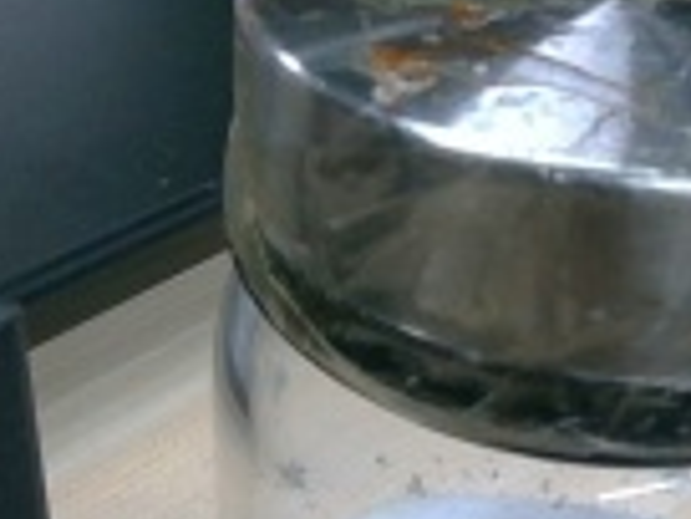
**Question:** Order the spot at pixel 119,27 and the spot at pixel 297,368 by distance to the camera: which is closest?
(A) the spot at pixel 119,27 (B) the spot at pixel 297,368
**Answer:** (B) the spot at pixel 297,368

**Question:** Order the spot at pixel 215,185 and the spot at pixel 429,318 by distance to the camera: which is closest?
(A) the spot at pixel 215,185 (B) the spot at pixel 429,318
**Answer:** (B) the spot at pixel 429,318

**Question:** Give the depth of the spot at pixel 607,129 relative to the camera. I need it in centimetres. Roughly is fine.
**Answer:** 6 cm

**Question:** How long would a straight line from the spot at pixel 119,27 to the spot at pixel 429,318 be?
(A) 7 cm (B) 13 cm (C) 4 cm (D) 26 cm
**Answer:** (D) 26 cm

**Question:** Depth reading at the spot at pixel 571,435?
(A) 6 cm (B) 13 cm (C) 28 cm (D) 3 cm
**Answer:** (A) 6 cm

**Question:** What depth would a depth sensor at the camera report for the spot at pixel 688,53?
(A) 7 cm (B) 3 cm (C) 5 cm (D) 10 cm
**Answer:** (A) 7 cm

